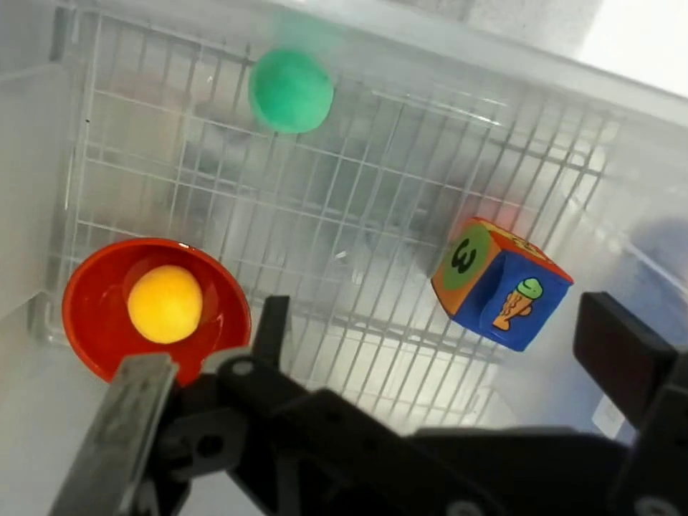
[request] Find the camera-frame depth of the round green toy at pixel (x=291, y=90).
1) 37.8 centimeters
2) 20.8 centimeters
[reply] 1) 37.8 centimeters
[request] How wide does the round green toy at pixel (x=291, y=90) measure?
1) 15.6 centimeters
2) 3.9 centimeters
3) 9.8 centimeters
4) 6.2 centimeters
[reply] 4) 6.2 centimeters
